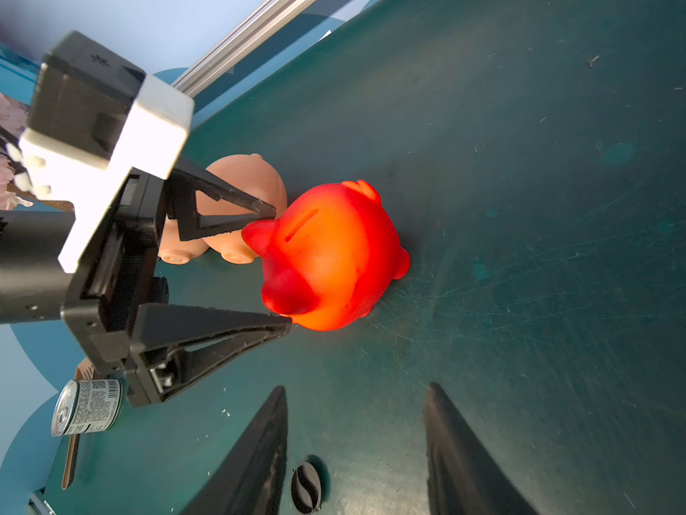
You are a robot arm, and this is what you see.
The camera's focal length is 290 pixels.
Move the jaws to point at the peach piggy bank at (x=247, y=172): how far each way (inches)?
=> To center the peach piggy bank at (x=247, y=172) on the tool axis, the gripper moves 4.5 inches left and 0.3 inches up.
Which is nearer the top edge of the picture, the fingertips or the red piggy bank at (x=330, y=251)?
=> The red piggy bank at (x=330, y=251) is nearer the top of the picture than the fingertips.
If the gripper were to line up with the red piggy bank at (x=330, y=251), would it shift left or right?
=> The red piggy bank at (x=330, y=251) lies to the gripper's left.
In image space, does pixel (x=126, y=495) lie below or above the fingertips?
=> In the picture, pixel (x=126, y=495) is below the fingertips.
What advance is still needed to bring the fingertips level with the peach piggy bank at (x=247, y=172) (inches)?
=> The peach piggy bank at (x=247, y=172) lies ahead of the gripper tips, along the gripper axis, by 10.1 inches.
